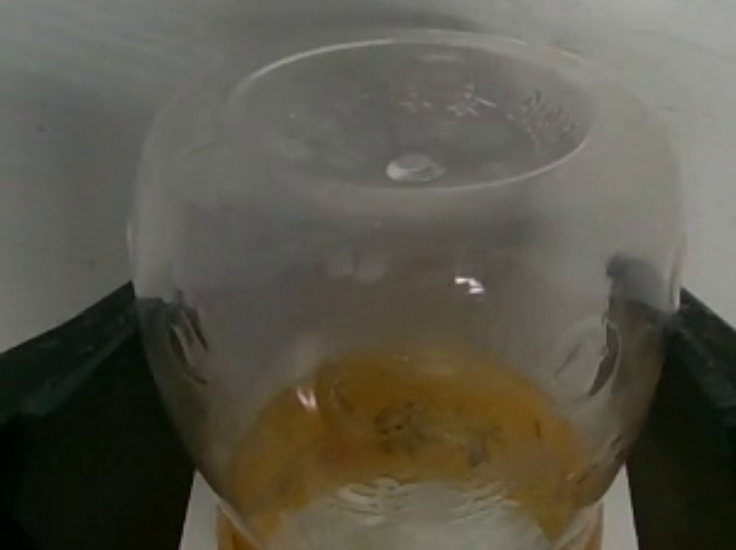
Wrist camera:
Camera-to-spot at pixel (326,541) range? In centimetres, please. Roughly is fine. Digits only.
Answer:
12
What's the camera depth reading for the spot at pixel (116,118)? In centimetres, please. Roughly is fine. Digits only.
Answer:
16
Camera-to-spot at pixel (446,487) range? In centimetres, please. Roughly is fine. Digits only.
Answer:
12
